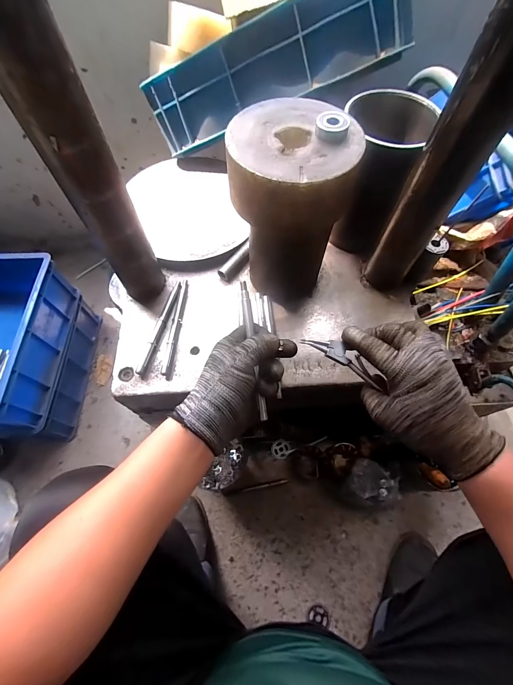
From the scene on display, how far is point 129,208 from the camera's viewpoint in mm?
371

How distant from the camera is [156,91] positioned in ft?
1.713

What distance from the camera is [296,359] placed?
447mm

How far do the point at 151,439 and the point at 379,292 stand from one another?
406 millimetres

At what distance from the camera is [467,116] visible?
0.282 m

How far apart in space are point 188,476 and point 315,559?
0.582m

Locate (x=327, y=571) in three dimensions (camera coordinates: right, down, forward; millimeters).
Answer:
(161, 520, 693)

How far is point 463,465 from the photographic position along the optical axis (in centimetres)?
27.4

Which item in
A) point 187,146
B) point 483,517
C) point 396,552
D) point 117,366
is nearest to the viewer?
point 483,517

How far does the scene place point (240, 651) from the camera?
357mm

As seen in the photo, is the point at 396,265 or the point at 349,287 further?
the point at 349,287

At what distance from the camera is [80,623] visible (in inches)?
9.81

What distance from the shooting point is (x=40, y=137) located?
0.269 m

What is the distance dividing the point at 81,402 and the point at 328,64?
930 mm

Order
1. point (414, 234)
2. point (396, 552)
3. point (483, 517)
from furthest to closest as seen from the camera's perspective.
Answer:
point (396, 552)
point (414, 234)
point (483, 517)

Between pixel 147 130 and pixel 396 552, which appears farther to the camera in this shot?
pixel 147 130

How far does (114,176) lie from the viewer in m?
0.330

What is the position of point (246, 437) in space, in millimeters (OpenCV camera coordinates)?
(-27, 247, 792)

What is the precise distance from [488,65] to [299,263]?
0.787 ft

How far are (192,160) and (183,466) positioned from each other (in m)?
0.581

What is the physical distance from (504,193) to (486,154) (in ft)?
1.100

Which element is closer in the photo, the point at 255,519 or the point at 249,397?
the point at 249,397

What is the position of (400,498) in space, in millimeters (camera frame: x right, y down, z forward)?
(350, 379, 741)
